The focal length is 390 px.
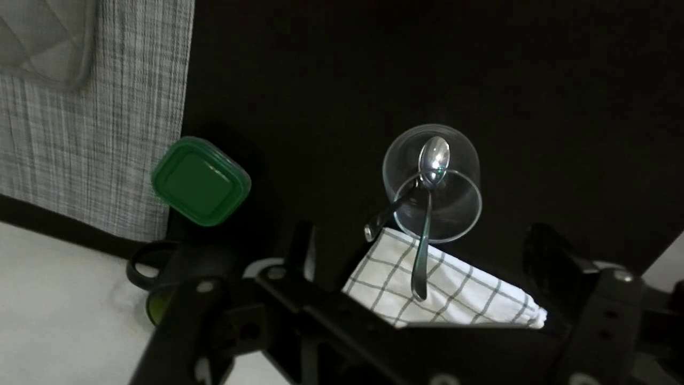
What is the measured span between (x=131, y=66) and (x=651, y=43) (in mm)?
479

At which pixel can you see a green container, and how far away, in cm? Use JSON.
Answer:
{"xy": [200, 182], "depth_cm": 41.1}

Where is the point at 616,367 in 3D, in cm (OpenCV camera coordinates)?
(5.0, 3.2, 7.3)

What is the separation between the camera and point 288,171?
17.10 inches

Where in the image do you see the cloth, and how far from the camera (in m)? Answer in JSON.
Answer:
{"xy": [460, 289], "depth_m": 0.458}

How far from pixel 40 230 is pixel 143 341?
0.221m

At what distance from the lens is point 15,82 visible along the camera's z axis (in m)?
0.414

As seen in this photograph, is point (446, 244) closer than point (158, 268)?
Yes

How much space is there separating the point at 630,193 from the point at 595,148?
0.222 ft

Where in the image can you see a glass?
[460,198]

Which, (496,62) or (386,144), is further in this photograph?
(386,144)

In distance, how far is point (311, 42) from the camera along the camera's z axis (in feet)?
1.198

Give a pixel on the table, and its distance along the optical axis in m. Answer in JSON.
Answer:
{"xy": [298, 96], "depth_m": 0.392}

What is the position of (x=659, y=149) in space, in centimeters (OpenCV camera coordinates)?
(30.3, -4.3, 37.7)

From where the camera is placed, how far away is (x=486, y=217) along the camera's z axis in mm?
434

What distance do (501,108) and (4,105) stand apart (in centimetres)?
52.4

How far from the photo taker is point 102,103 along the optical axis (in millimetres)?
417

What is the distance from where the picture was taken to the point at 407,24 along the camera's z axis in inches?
13.74

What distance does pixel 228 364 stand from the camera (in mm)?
114

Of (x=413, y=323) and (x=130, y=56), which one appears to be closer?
(x=130, y=56)

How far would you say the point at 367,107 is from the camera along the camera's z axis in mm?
389
